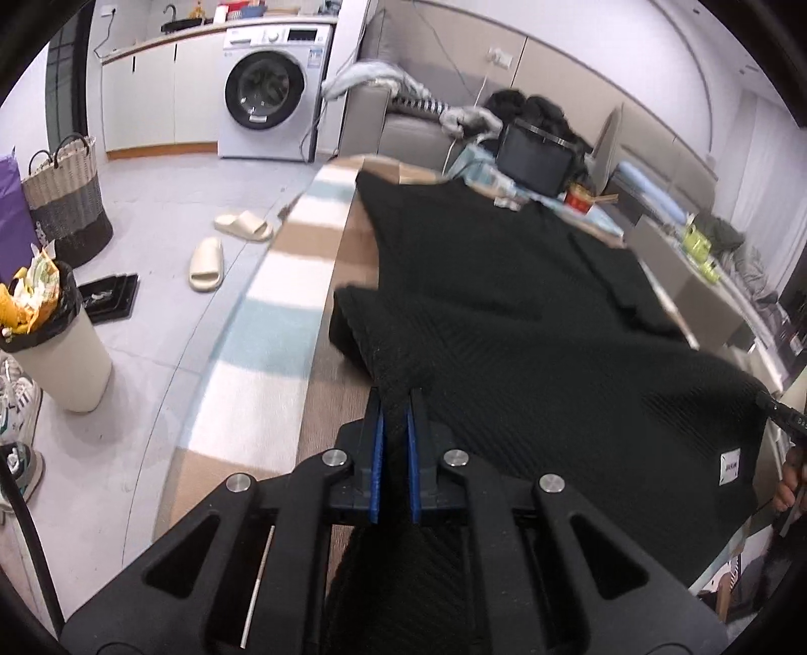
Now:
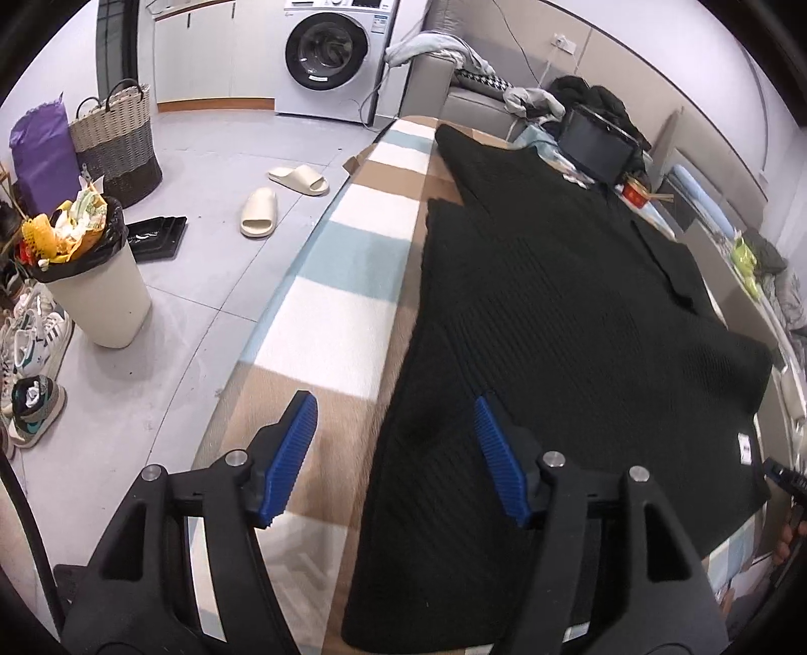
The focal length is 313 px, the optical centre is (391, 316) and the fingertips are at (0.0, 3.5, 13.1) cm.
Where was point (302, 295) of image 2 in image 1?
[224, 380]
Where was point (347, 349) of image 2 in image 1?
[264, 429]
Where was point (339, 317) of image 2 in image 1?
[257, 398]
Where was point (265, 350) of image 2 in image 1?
[196, 436]
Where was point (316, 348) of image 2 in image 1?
[238, 430]
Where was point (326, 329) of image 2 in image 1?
[245, 411]
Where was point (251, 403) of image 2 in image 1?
[190, 484]
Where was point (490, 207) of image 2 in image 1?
[408, 255]
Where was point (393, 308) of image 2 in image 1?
[305, 384]
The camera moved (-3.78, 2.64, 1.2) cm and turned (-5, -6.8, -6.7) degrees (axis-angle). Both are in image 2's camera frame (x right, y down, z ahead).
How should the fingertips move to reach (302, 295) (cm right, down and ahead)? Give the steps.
In image 1: (224, 380)
Lens distortion: too large to triangulate
Depth ≈ 18.5 cm
Right of the camera ≈ -5.4 cm
Down from the camera ≈ -1.3 cm
From the fingertips = (right, down, depth) - fingertips = (-5.4, -1.3, 18.5) - (0.0, 3.5, 13.1) = (-5.4, -4.8, 5.4) cm
Between the fingers? no
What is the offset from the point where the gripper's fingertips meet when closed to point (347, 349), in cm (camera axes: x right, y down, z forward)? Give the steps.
In image 1: (264, 429)
Lens distortion: too large to triangulate
Depth ≈ 17.0 cm
Right of the camera = (x - centre x) × depth / focal length = (347 - 391) × 17.0 / 313 = -2.4 cm
Down from the camera = (y - centre y) × depth / focal length = (349 - 316) × 17.0 / 313 = 1.8 cm
From the fingertips = (right, down, depth) - fingertips = (-2.4, 1.8, 17.0) - (0.0, 3.5, 13.1) = (-2.4, -1.7, 3.9) cm
Between the fingers? no
